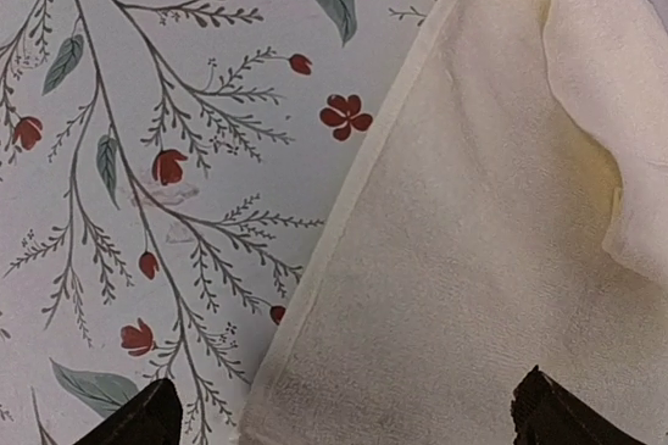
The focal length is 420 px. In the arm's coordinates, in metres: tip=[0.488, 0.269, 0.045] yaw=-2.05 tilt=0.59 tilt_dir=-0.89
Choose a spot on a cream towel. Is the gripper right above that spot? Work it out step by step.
Cream towel: at (540, 160)
Where the gripper would land: (320, 362)
Offset right in the picture ≈ 0.090 m
Offset up in the picture ≈ 0.068 m
Picture right, in the arm's axes = (cos(yaw), sin(yaw)) = (cos(-2.05), sin(-2.05)) = (-0.461, -0.887)
Picture up, in the arm's axes = (-sin(yaw), cos(yaw)) = (0.887, -0.461)
Move = offset right * picture right + offset up * picture up = 0.090 * (-0.461, -0.887) + 0.068 * (0.887, -0.461) = (0.019, -0.111) m
Target = tip + move = (0.488, 0.269) + (0.019, -0.111) = (0.507, 0.158) m
Distance to move = sqrt(0.019^2 + (-0.111)^2) = 0.113 m
Lined up (within 0.02 m)? 0.113 >= 0.02, so no
